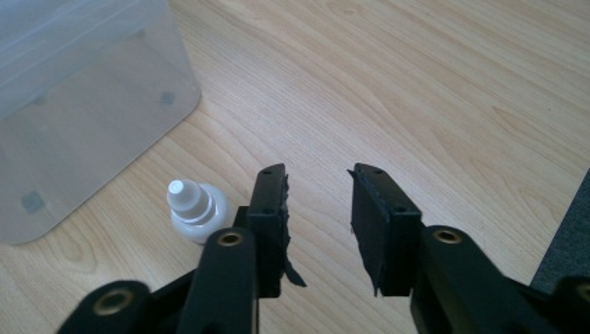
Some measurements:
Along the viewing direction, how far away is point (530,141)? About 235 millimeters.
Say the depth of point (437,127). About 239 millimeters.
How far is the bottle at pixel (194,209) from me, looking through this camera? About 139 millimeters.
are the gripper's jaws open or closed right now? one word open
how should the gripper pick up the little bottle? close the jaws gently around its sides and lift it straight up.
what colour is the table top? light wood brown
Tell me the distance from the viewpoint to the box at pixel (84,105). About 161 millimeters.
